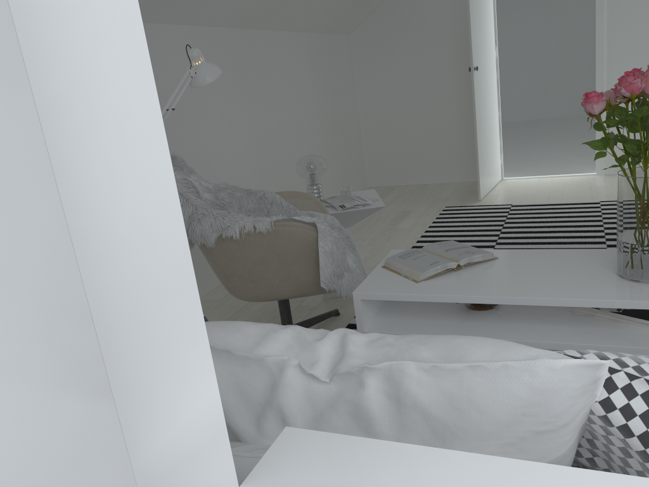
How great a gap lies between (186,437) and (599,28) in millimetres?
5669

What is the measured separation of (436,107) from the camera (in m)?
5.77

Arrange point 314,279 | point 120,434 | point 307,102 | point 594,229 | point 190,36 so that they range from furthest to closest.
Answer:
point 307,102 > point 594,229 > point 190,36 > point 314,279 > point 120,434

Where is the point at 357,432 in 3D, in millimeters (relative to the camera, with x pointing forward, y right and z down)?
(667, 39, 224)

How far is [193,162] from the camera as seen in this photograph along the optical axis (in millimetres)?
3470

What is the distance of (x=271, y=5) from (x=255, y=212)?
1919 mm

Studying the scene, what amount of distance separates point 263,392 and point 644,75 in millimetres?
1438

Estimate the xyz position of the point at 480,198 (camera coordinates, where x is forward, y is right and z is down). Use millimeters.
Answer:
(4957, 1378, -394)

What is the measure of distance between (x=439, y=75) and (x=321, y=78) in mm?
1275

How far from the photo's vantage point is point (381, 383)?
2.12ft

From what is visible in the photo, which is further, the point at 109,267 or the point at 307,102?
the point at 307,102

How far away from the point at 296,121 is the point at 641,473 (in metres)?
4.39

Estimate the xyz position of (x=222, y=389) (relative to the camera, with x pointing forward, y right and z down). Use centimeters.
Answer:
(72, -13, 19)

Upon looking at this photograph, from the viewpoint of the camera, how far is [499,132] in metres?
5.55

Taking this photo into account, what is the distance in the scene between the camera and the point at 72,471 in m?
0.18

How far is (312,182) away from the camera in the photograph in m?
3.25

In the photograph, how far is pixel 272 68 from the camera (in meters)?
4.37

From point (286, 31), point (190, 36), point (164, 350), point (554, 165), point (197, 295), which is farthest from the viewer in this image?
point (554, 165)

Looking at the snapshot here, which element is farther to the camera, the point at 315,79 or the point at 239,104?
the point at 315,79

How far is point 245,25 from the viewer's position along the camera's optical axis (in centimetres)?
397

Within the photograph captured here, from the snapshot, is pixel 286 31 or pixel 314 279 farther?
pixel 286 31

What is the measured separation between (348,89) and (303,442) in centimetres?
570

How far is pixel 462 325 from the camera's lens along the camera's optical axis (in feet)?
5.93
